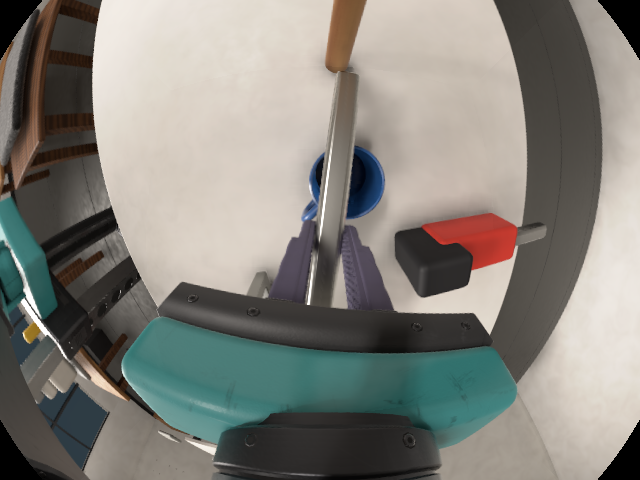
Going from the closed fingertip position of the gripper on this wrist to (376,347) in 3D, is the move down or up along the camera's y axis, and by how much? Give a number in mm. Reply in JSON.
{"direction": "down", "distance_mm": 39}

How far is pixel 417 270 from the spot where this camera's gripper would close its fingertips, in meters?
0.144

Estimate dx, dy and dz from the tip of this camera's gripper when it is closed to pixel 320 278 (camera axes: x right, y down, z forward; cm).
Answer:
(-0.8, 3.9, -1.3)

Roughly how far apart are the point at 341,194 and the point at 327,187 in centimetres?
1.4

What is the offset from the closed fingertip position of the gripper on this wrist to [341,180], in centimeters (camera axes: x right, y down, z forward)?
(1.1, -4.7, -1.9)

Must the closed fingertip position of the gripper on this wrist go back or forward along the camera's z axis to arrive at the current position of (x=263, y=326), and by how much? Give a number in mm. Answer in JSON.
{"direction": "back", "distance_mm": 143}

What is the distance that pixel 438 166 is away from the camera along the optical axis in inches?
12.88

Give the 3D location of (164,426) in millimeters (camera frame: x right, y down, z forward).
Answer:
(-3587, 4303, 2864)

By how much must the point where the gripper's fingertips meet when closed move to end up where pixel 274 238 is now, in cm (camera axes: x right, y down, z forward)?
(-8.8, 0.3, 17.3)

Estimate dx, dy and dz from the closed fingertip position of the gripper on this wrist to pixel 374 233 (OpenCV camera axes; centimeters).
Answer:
(8.7, -0.6, 16.9)

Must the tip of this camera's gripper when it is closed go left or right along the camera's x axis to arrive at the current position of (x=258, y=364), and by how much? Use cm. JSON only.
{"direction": "left", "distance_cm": 2.4}

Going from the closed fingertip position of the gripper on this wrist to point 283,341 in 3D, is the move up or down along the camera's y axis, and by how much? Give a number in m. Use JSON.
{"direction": "down", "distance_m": 0.036}

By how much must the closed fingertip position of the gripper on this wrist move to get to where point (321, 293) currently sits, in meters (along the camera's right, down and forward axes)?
(-0.007, 0.054, -0.012)

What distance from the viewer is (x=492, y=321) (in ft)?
1.603

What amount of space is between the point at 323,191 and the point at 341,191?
16 mm

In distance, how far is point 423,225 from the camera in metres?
0.357

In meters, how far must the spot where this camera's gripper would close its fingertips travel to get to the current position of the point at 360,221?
0.173

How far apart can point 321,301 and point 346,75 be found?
226 millimetres

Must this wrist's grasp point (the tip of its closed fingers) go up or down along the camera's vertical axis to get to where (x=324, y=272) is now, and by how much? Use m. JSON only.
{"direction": "down", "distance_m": 0.034}

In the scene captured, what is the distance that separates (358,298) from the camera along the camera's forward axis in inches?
4.19
